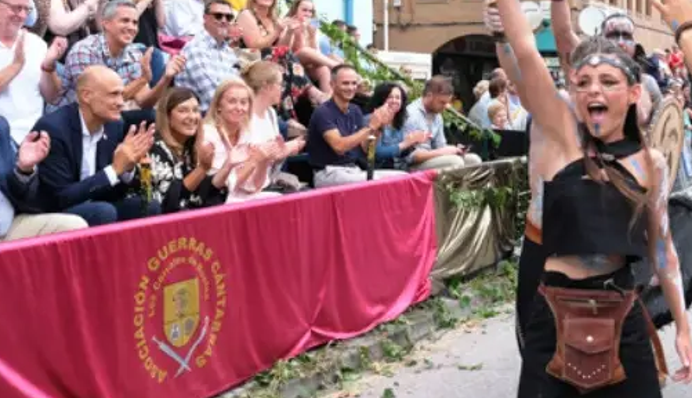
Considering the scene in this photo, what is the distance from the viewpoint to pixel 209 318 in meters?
5.77

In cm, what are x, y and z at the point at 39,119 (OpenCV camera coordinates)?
(-174, -45, 616)

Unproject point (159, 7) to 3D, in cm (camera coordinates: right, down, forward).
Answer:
(-157, -164, 907)

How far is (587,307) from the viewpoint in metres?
3.00

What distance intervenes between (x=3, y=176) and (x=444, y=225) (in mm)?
4438

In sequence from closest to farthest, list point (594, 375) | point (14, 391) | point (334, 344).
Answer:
point (594, 375) < point (14, 391) < point (334, 344)

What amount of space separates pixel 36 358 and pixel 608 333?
2788 mm

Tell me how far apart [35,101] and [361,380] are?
2758 mm

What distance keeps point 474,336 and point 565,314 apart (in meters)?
4.92

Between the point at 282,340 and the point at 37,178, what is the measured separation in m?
1.78

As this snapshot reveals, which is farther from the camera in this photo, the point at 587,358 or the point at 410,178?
the point at 410,178

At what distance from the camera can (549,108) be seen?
3179mm

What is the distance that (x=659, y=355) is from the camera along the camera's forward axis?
3276 mm

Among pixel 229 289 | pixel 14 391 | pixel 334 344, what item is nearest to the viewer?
pixel 14 391

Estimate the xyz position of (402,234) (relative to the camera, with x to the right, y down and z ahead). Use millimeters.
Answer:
(462, 286, 8214)

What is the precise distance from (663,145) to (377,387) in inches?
124

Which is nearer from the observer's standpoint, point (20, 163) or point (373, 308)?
point (20, 163)

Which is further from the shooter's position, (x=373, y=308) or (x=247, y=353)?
(x=373, y=308)

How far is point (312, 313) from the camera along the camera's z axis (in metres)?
6.90

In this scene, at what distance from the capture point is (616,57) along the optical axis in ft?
10.5

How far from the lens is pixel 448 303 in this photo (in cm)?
866

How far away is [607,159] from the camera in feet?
10.3

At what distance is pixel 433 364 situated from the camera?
7.05 meters
